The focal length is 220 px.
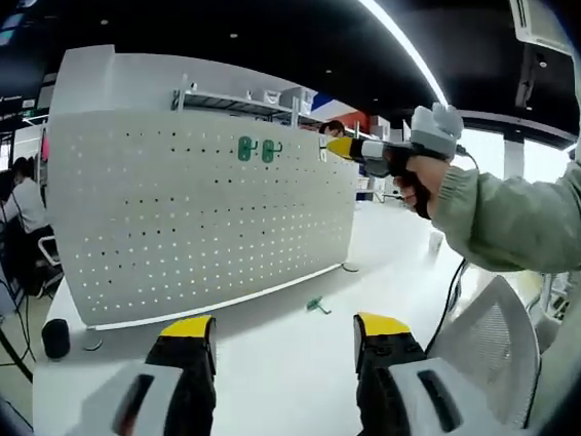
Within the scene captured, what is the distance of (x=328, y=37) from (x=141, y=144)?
2931 mm

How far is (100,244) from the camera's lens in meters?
0.237

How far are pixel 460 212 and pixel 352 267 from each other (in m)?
0.494

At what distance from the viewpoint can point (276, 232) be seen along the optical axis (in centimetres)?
45.9

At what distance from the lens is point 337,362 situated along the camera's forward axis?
11.33 inches

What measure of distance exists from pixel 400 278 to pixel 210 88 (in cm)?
303.5

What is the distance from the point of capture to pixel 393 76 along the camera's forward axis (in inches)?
113.75

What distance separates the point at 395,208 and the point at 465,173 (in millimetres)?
1889

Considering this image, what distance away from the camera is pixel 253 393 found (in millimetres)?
221

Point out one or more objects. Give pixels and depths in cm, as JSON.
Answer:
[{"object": "white table", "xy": [279, 365], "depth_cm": 27.9}]

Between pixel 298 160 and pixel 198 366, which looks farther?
pixel 298 160

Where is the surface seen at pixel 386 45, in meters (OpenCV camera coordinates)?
(1.343, -2.342, 2.050)

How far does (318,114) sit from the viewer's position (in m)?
3.881

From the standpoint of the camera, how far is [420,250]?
81.5 cm

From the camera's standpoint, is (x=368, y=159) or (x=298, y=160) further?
(x=298, y=160)

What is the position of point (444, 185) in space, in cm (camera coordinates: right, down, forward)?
(17.3, -3.6, 19.6)

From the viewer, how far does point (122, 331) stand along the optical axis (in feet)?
0.864

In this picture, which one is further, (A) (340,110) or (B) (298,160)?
(A) (340,110)
